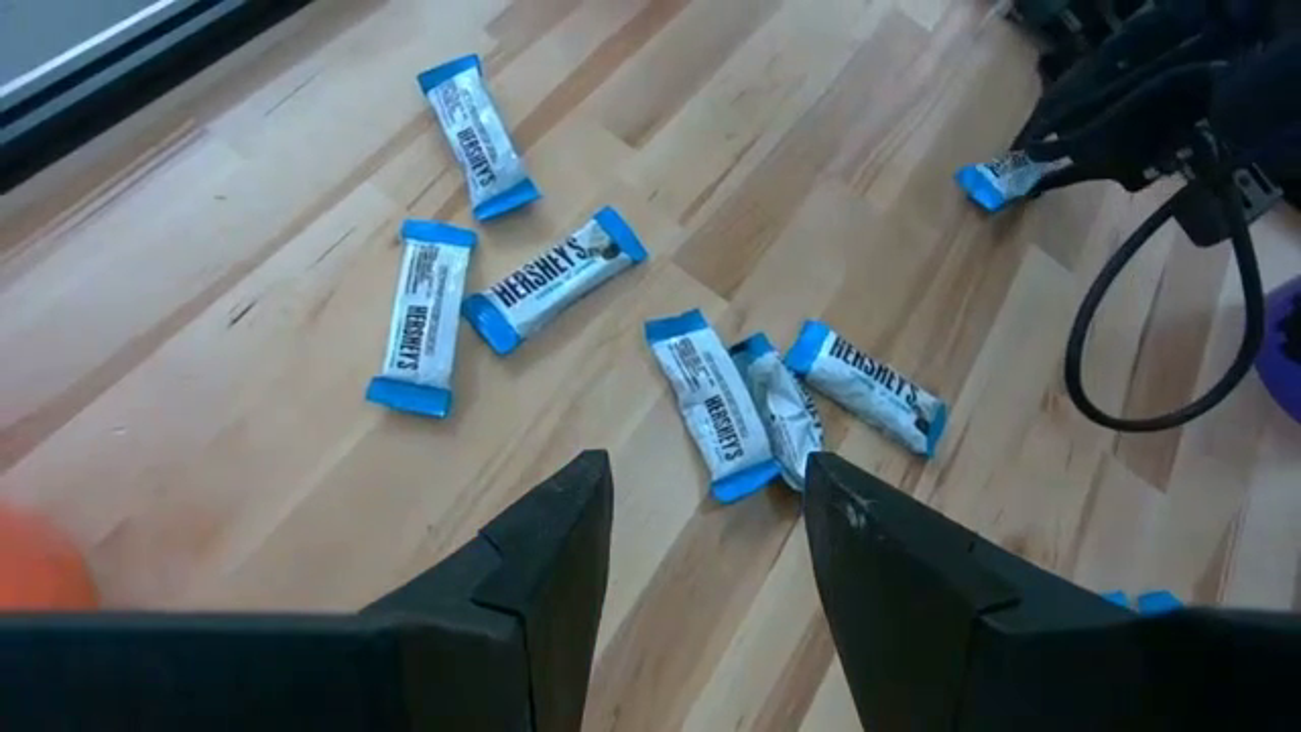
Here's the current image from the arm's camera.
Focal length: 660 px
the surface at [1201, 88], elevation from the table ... 13 cm
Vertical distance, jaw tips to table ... 19 cm
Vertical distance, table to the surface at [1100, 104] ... 10 cm
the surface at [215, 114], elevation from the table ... 0 cm
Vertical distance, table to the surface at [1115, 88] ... 11 cm
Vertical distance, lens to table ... 29 cm
